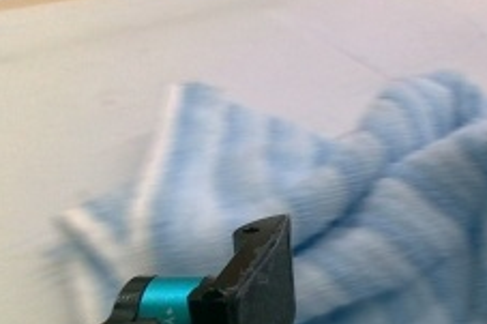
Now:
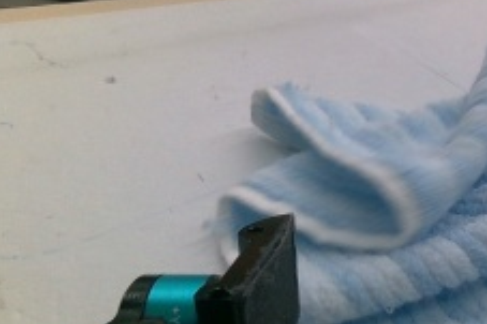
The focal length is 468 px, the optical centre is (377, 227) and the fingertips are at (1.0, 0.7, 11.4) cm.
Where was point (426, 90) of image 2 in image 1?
[341, 77]
